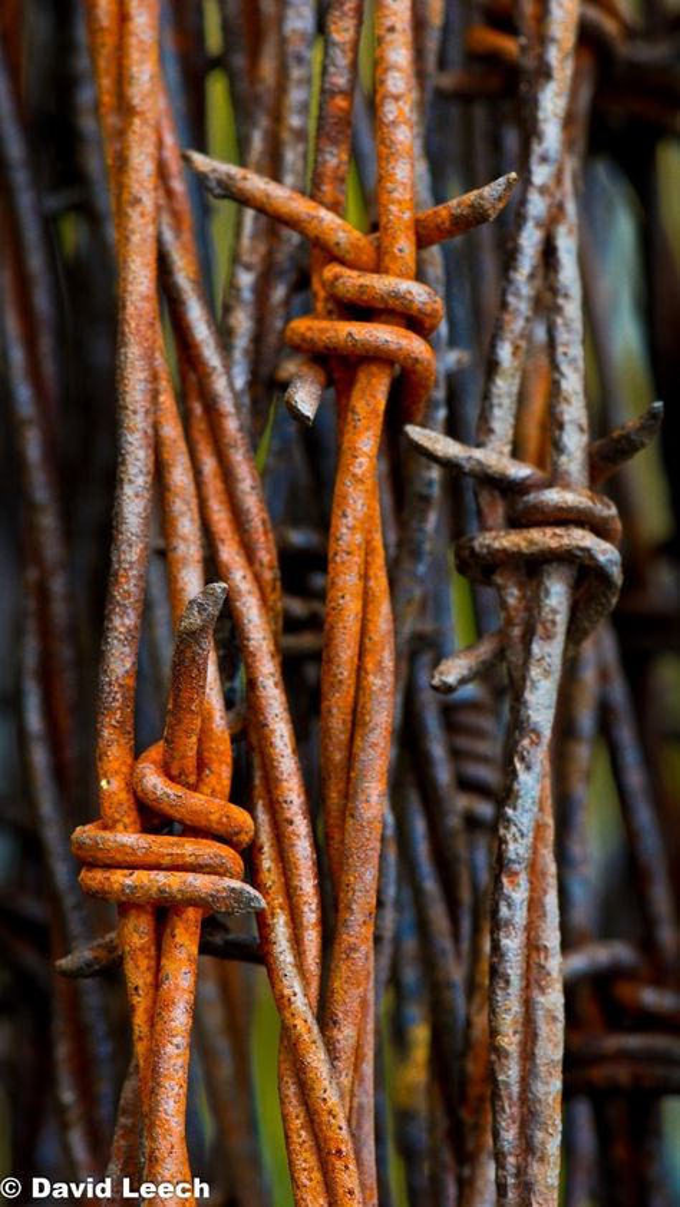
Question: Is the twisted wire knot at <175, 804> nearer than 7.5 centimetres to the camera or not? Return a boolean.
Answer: false

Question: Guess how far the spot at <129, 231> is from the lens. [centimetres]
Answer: 16.9 centimetres

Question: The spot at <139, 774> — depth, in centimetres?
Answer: 15.1 centimetres

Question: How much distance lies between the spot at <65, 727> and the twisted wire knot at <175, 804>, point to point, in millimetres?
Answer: 65 millimetres

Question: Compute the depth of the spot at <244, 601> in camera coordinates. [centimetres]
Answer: 16.3 centimetres

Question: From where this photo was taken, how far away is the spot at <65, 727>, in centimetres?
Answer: 21.4 centimetres

